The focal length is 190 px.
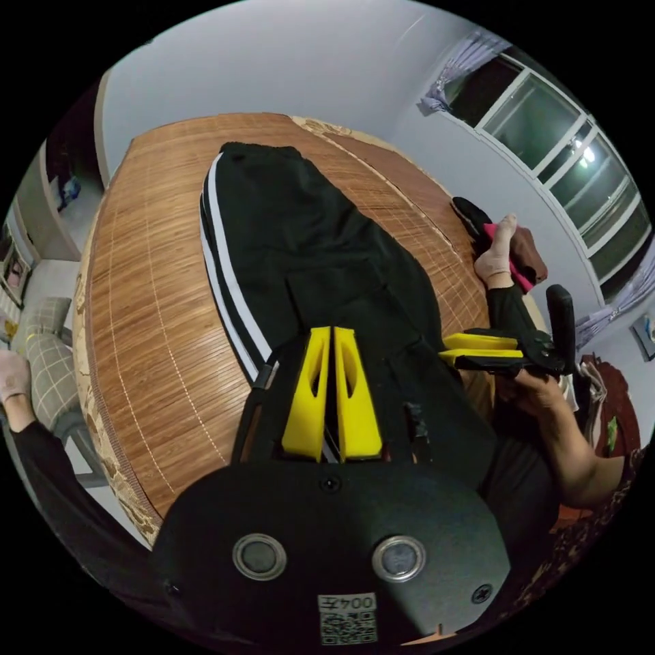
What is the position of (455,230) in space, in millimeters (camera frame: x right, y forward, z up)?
(488, 589, 403)

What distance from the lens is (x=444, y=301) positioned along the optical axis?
0.363 m

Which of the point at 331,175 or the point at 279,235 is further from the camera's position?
the point at 331,175

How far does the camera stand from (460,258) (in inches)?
19.41

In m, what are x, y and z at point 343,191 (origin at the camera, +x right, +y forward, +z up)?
(0.033, 0.390, 0.345)

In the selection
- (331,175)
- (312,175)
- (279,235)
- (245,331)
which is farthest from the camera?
(331,175)

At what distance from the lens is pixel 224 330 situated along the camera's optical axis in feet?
0.646

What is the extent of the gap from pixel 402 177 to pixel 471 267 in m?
0.491

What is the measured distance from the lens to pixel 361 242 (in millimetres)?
291

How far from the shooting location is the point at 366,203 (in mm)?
401

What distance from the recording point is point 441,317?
0.338 m

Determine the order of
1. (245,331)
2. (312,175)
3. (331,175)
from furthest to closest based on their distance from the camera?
(331,175) → (312,175) → (245,331)

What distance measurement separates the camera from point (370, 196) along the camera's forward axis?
42.6 centimetres

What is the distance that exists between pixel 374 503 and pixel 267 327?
17.6 centimetres

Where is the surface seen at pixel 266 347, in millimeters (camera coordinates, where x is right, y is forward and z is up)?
(-63, 184, -13)

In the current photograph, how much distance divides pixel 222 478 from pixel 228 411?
5.76 inches

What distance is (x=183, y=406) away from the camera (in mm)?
153

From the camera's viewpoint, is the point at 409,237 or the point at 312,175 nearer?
the point at 312,175

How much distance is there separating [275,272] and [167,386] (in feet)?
0.580

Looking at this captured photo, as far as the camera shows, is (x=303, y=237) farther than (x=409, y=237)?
No

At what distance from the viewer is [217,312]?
0.658ft

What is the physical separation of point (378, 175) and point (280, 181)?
0.443m

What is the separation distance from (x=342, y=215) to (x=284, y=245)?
0.135 meters
